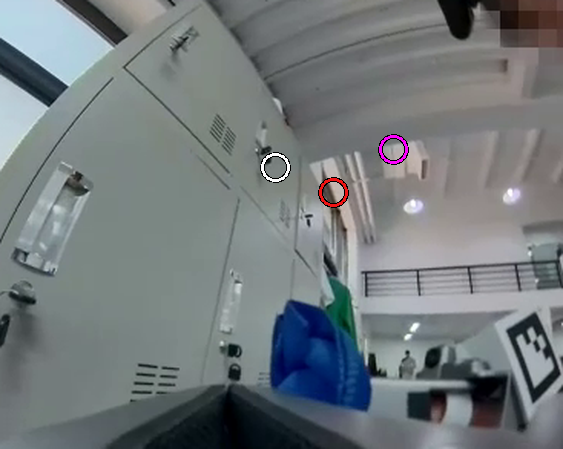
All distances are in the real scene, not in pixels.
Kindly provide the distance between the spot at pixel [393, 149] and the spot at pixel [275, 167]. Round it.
Best guess: 5.6 m.
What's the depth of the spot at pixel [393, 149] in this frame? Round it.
Somewhere near 5.4 m.
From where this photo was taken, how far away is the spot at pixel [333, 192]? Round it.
Estimated at 5.8 m.
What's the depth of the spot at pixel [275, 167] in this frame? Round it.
The camera is 0.6 m from the spot at pixel [275, 167].
